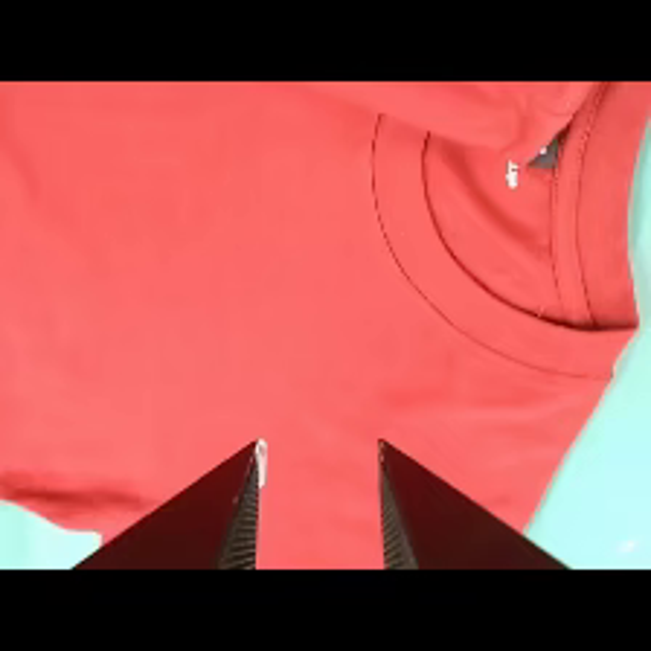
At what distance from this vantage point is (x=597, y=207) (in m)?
0.28

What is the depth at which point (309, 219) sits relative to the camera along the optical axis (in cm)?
31.6

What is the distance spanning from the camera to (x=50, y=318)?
37.0 cm

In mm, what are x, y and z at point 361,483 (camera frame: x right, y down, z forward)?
(43, 67, 363)

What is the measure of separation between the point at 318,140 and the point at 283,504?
19.6 centimetres

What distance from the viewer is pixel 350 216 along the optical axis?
31.2cm

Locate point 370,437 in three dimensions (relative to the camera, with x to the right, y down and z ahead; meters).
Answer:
(0.046, 0.040, 0.351)

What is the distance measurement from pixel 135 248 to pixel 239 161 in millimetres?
72

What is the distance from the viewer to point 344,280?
32.3cm

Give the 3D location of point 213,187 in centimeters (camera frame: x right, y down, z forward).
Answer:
(-3.3, -8.4, 32.0)

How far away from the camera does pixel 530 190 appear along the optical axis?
0.29 meters

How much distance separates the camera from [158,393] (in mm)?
370

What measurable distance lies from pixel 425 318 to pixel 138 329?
152 mm

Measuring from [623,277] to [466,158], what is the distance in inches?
3.38

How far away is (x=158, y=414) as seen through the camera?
0.38m

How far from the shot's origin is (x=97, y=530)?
421 mm

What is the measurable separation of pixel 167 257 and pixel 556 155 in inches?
7.34

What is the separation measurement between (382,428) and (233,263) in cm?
11.4
